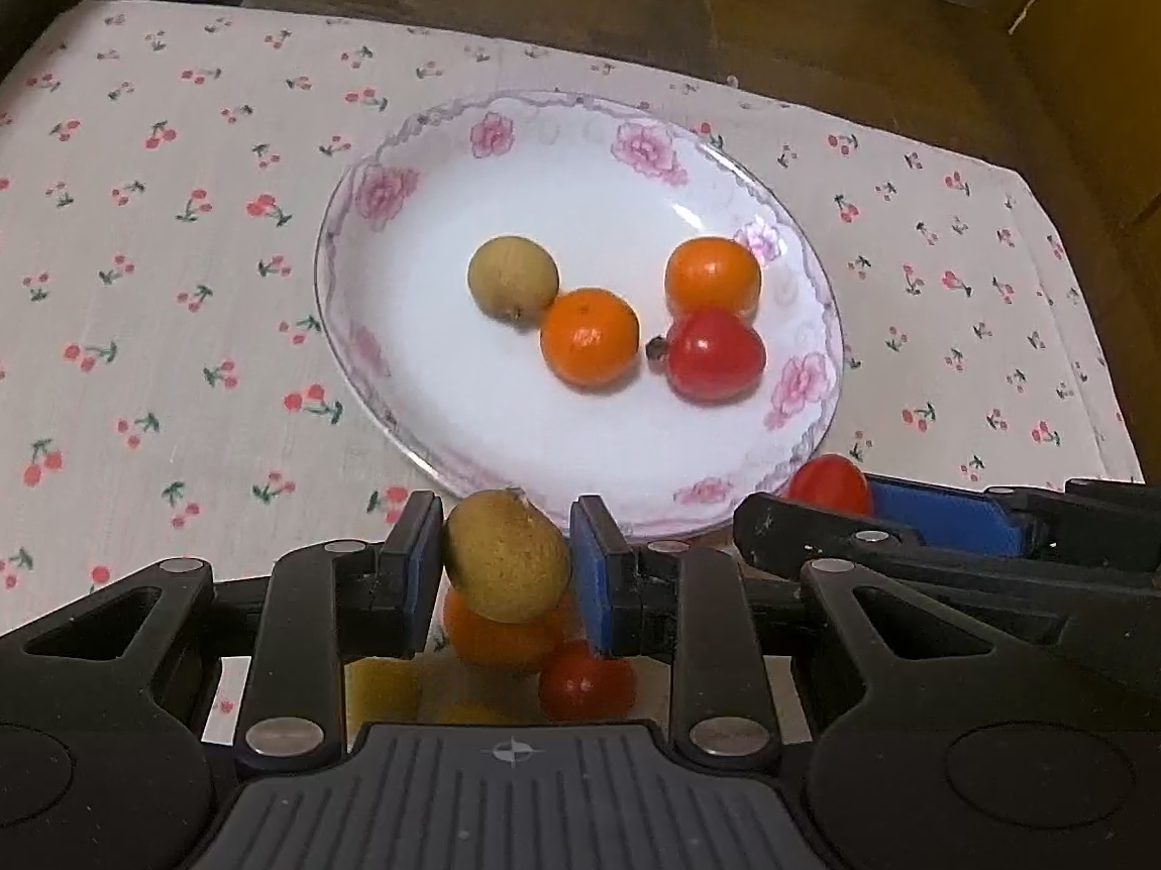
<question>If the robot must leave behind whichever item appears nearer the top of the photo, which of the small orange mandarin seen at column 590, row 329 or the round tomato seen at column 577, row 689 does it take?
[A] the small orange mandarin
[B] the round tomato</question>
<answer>[B] the round tomato</answer>
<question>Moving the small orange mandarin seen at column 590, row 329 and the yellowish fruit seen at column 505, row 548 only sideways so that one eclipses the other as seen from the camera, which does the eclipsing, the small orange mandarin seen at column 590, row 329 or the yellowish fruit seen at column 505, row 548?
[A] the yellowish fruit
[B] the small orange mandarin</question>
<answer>[A] the yellowish fruit</answer>
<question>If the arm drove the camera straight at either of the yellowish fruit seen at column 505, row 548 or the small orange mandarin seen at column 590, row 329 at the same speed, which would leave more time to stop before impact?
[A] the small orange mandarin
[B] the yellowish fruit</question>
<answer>[A] the small orange mandarin</answer>
